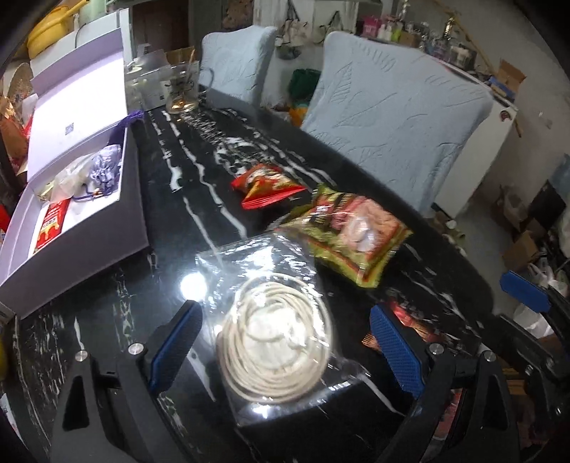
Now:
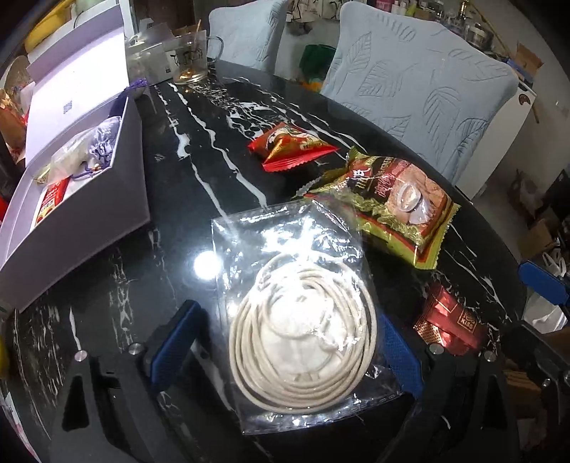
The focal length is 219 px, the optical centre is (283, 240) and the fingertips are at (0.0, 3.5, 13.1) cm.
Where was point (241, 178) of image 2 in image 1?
[225, 211]
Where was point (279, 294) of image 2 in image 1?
[254, 308]
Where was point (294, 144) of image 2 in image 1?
[267, 185]
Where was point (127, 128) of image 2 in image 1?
[127, 160]
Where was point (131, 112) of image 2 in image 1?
[130, 144]
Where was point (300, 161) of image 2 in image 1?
[272, 200]
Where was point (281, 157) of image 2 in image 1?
[257, 196]
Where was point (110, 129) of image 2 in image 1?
[110, 157]
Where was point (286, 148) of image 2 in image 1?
[261, 189]
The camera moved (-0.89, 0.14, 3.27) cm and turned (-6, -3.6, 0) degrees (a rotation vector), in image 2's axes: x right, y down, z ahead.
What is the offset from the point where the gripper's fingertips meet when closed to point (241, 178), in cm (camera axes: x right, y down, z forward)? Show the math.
Match in image 1: (225, 211)
Lens distortion: too large to triangulate
Depth ≈ 16.9 cm
Right of the camera ≈ -3.4 cm
Down from the camera ≈ -5.0 cm
From the fingertips = (right, down, depth) − fingertips = (-3.4, -5.0, 16.9) − (0.0, 3.5, 13.1) = (-3.4, -8.5, 3.8) cm
If I closed now, would that point be between the fingertips? no
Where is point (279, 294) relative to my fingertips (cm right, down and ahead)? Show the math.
Match in image 1: (254, 308)
Lens distortion: too large to triangulate
Depth ≈ 10.3 cm
Right of the camera = (x − centre x) × depth / focal length = (279 − 283) × 10.3 / 219 = -0.2 cm
Down from the camera = (y − centre y) × depth / focal length = (294 − 240) × 10.3 / 219 = 2.5 cm
From the fingertips = (right, down, depth) − fingertips = (-0.2, 2.5, 10.3) − (0.0, 3.5, 13.1) = (-0.2, -1.0, -2.8) cm
If I closed now, would that point be between the fingertips? maybe
